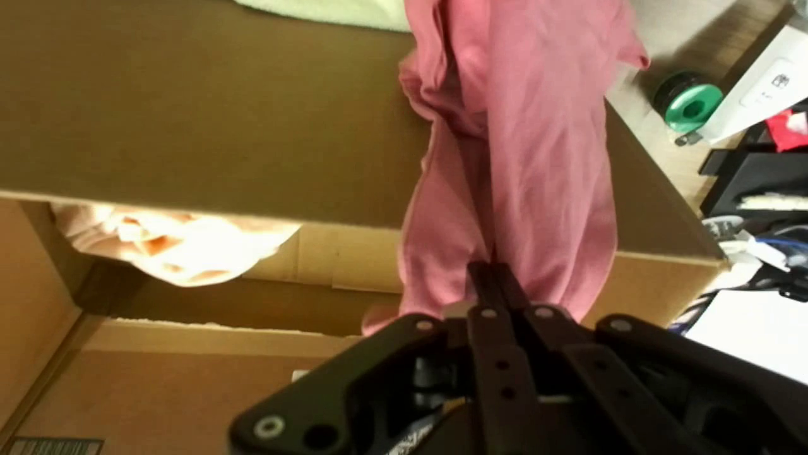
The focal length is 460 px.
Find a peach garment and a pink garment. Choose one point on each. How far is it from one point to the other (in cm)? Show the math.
Peach garment: at (194, 250), depth ≈ 47.0 cm
Pink garment: at (506, 76), depth ≈ 16.2 cm
Gap in the image plane ≈ 26.0 cm
Depth gap = 47.0 − 16.2 = 30.8 cm
Straight-line distance = √(gap in the image plane² + depth gap²) = √(26.0² + 30.8²) = 40.3 cm
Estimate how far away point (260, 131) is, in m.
0.228
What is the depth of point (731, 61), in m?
0.420
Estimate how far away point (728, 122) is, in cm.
41.7
